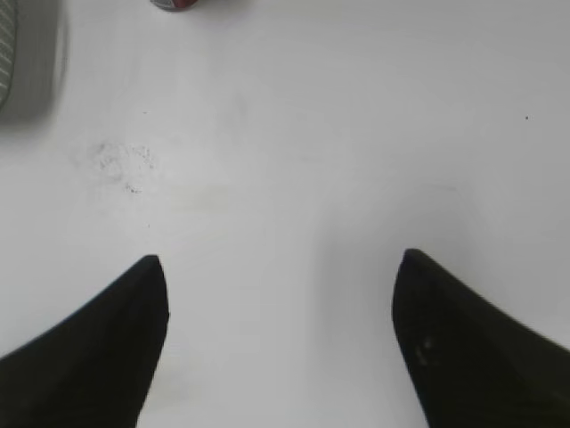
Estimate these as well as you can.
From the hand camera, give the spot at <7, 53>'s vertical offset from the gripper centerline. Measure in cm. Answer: 3.5 centimeters up.
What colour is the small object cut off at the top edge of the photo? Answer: Dark red
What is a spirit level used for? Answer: It is used to check whether a surface is perfectly horizontal or vertical.
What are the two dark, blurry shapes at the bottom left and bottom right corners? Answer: The gripper's fingers
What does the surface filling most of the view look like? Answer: It is a flat, pale surface with some dark smudges and scuff marks.
